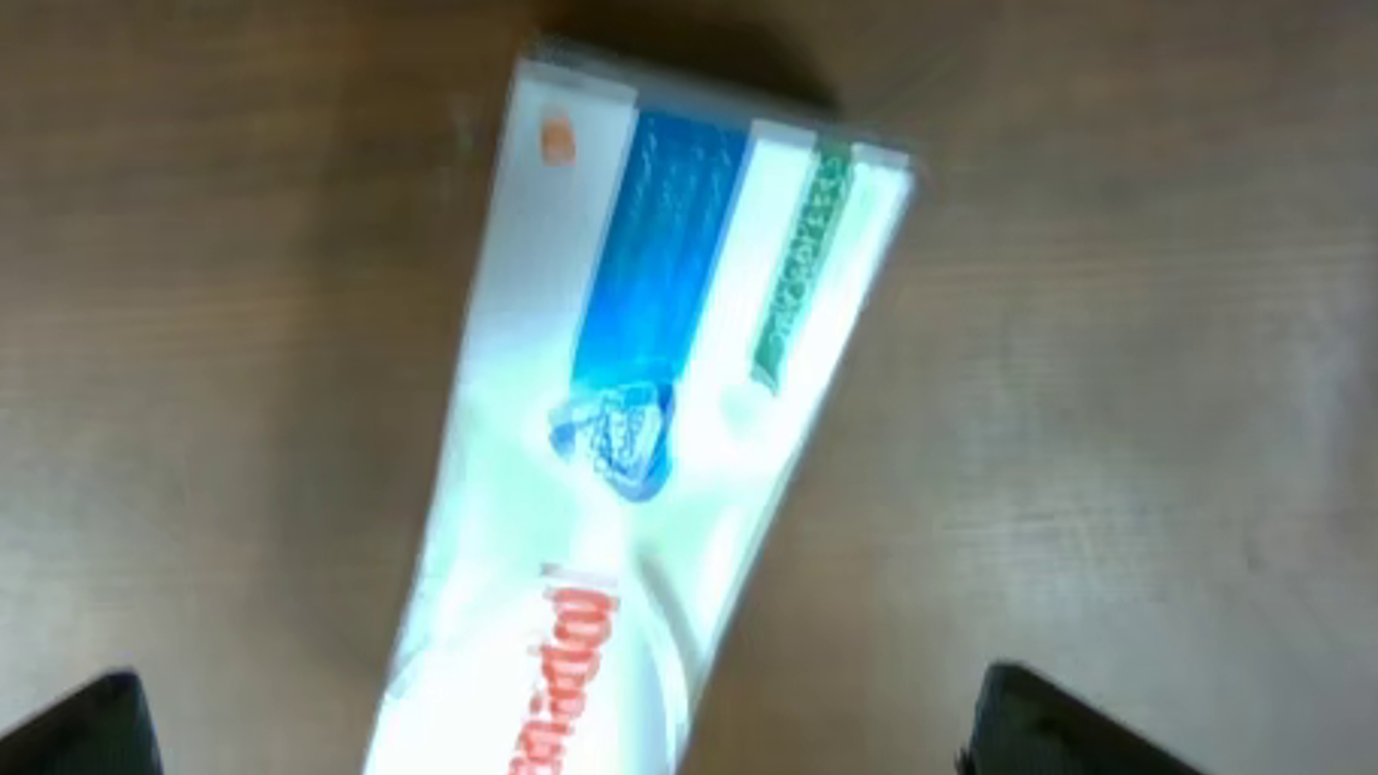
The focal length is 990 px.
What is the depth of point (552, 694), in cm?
15.9
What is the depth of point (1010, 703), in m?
0.087
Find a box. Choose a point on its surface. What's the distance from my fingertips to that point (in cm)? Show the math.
Where the fingertips would meet: at (563, 723), depth ≈ 9.5 cm
Box: at (695, 210), depth ≈ 12.2 cm
Forward = object depth - fingertip depth = 12.2 - 9.5 = 2.7 cm
Right of the fingertips ≈ 1.6 cm
Down from the fingertips ≈ -5.4 cm
Total distance = √(forward² + right² + down²) = √(2.7² + 1.6² + (-5.4)²) = 6.2 cm
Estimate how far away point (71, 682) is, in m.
0.184
